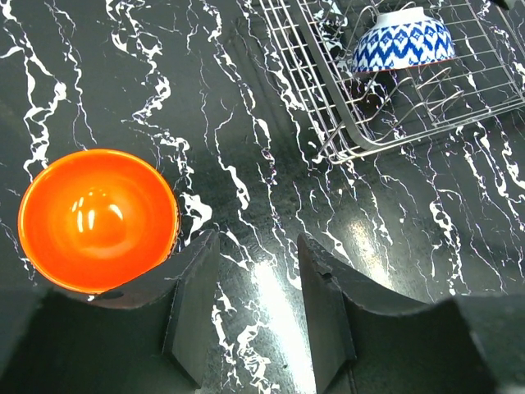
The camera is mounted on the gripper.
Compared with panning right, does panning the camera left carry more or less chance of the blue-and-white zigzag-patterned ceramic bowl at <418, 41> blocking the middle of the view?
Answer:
less
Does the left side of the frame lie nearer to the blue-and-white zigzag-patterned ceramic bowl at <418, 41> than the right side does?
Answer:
no
